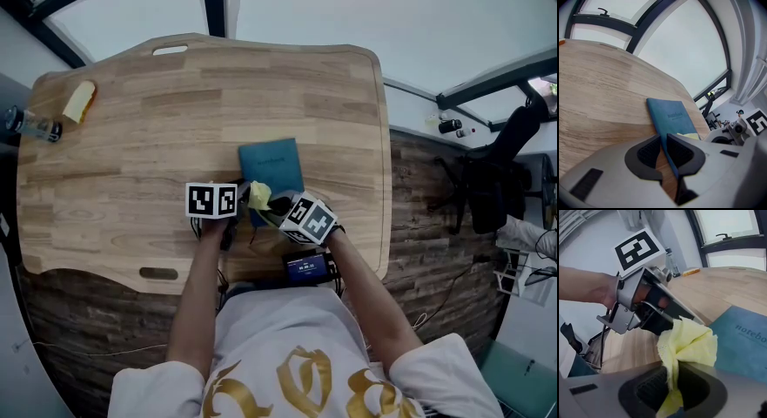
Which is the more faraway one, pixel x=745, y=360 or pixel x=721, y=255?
pixel x=721, y=255
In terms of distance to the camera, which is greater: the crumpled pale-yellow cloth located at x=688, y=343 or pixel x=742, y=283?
pixel x=742, y=283
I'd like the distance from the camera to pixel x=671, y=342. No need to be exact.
around 10 cm
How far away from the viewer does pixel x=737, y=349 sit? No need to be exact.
around 8 cm
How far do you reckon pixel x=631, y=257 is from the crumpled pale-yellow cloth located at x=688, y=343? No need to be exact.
around 13 cm
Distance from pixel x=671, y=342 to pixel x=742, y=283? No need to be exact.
around 32 cm
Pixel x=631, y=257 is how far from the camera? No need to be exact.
around 10 cm
